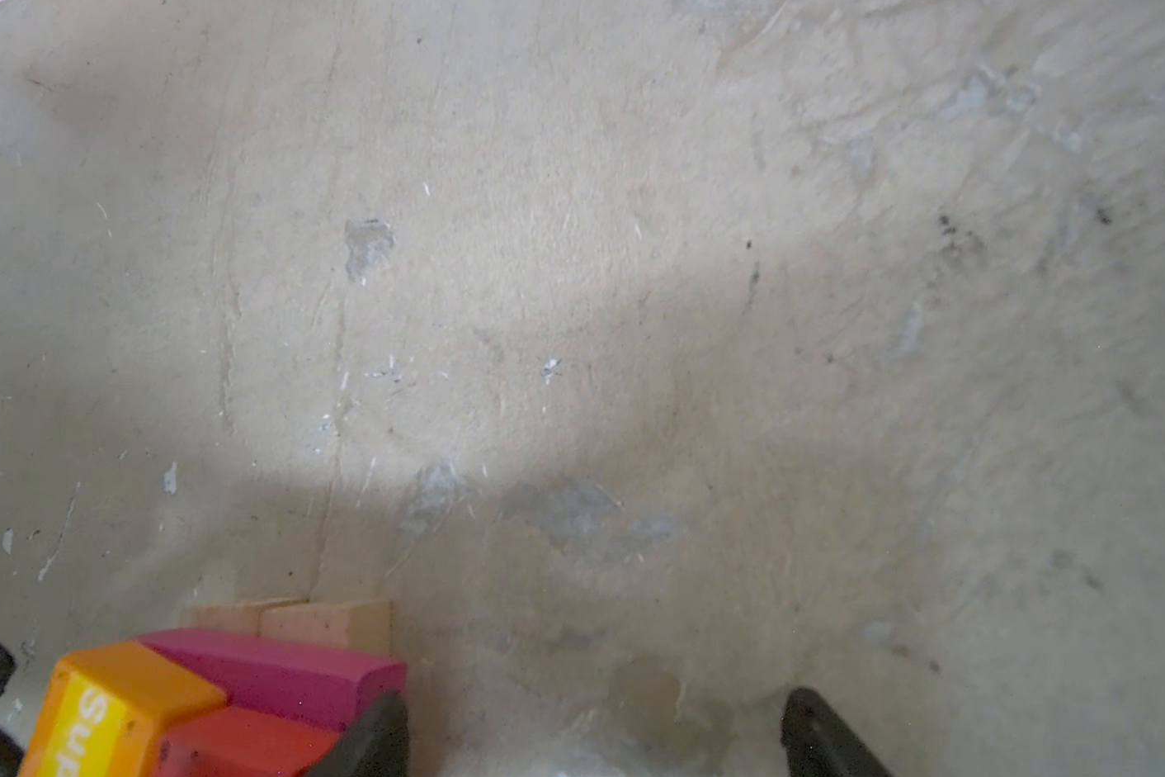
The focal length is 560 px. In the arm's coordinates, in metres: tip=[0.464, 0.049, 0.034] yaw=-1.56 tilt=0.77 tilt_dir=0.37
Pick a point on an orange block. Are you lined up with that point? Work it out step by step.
Orange block: at (349, 627)
Where the gripper would land if lowered vertically: (617, 697)
Offset right in the picture ≈ -0.055 m
Offset up in the picture ≈ 0.013 m
Picture right, in the arm's axes = (cos(yaw), sin(yaw)) = (cos(-1.56), sin(-1.56)) = (0.011, -1.000)
Picture up, in the arm's axes = (-sin(yaw), cos(yaw)) = (1.000, 0.011)
Move = offset right × picture right + offset up × picture up = -0.055 × (0.011, -1.000) + 0.013 × (1.000, 0.011) = (0.012, 0.055) m
Target = tip + move = (0.464, 0.049) + (0.012, 0.055) = (0.476, 0.104) m
Distance to move = √(0.012² + 0.055²) = 0.056 m
Lined up (within 0.02 m)? 0.056 ≥ 0.02, so no
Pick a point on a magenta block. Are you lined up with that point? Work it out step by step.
Magenta block: at (316, 685)
Where the gripper would land if lowered vertically: (617, 697)
Offset right in the picture ≈ -0.049 m
Offset up in the picture ≈ 0.005 m
Picture right, in the arm's axes = (cos(yaw), sin(yaw)) = (cos(-1.56), sin(-1.56)) = (0.011, -1.000)
Picture up, in the arm's axes = (-sin(yaw), cos(yaw)) = (1.000, 0.011)
Move = offset right × picture right + offset up × picture up = -0.049 × (0.011, -1.000) + 0.005 × (1.000, 0.011) = (0.004, 0.049) m
Target = tip + move = (0.464, 0.049) + (0.004, 0.049) = (0.468, 0.098) m
Distance to move = √(0.004² + 0.049²) = 0.049 m
Lined up (within 0.02 m)? 0.049 ≥ 0.02, so no
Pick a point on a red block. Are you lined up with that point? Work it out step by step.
Red block: at (233, 757)
Where the gripper would land if lowered vertically: (617, 697)
Offset right in the picture ≈ -0.051 m
Offset up in the picture ≈ -0.002 m
Picture right, in the arm's axes = (cos(yaw), sin(yaw)) = (cos(-1.56), sin(-1.56)) = (0.011, -1.000)
Picture up, in the arm's axes = (-sin(yaw), cos(yaw)) = (1.000, 0.011)
Move = offset right × picture right + offset up × picture up = -0.051 × (0.011, -1.000) + (-0.002) × (1.000, 0.011) = (-0.003, 0.051) m
Target = tip + move = (0.464, 0.049) + (-0.003, 0.051) = (0.461, 0.100) m
Distance to move = √((-0.003)² + 0.051²) = 0.051 m
Lined up (within 0.02 m)? 0.051 ≥ 0.02, so no
